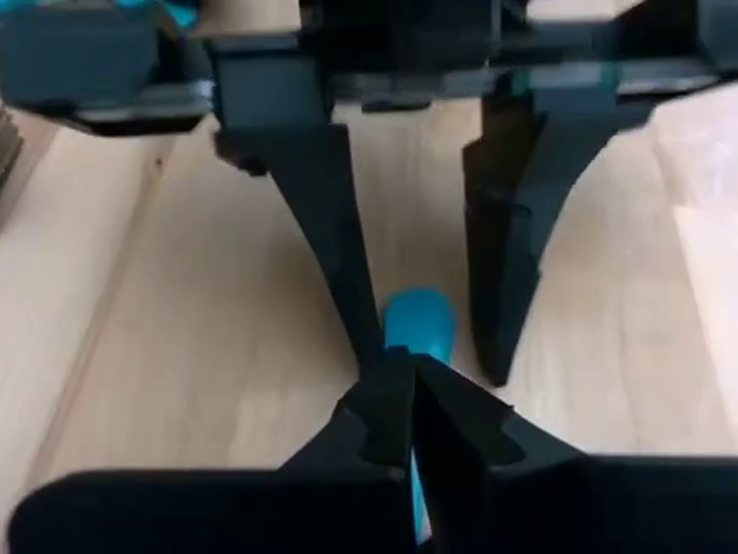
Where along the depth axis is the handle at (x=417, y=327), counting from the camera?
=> 5.7 inches
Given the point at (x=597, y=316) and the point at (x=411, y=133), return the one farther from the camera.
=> The point at (x=411, y=133)
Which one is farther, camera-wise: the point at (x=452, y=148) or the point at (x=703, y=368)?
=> The point at (x=452, y=148)
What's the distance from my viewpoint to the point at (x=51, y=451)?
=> 5.2 inches
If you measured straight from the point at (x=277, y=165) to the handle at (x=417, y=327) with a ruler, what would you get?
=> 2.3 inches
